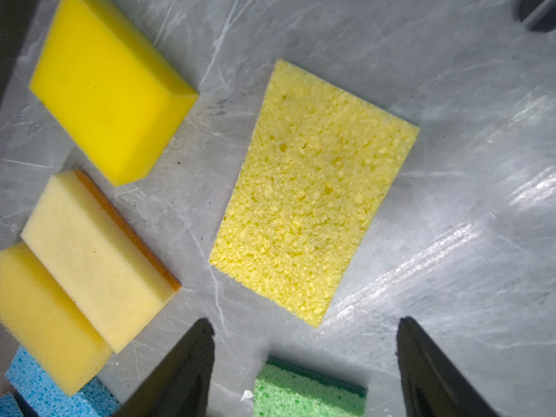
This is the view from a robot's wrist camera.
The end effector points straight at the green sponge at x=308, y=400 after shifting 0.004 m to the right and 0.115 m down.
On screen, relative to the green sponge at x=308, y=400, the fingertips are higher.
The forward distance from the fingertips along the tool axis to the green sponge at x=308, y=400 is 0.038 m.
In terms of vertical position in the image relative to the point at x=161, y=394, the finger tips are further up.
